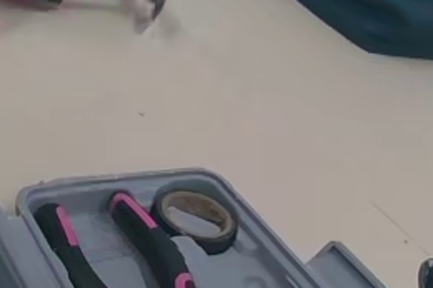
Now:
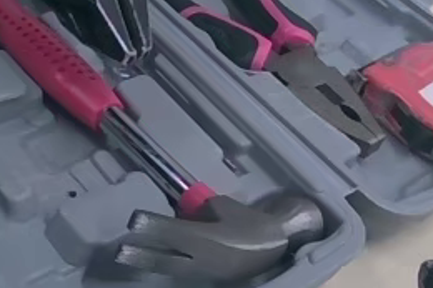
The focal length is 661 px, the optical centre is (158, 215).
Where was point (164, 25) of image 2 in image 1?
out of view
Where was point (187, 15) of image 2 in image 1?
out of view
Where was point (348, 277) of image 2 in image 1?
out of view
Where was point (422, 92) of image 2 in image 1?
out of view
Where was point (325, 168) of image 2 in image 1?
out of view
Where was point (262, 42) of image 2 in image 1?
out of view
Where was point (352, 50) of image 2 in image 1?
out of view
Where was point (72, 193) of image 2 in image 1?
out of view
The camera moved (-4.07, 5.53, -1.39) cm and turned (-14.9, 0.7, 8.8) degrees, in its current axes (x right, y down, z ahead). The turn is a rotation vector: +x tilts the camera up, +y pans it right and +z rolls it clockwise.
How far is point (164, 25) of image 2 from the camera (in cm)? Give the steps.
Match in image 1: out of view, so can't triangulate
Depth by eye ≈ 26.9 cm
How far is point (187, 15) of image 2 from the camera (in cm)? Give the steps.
Match in image 1: out of view, so can't triangulate
Depth by eye ≈ 28.3 cm
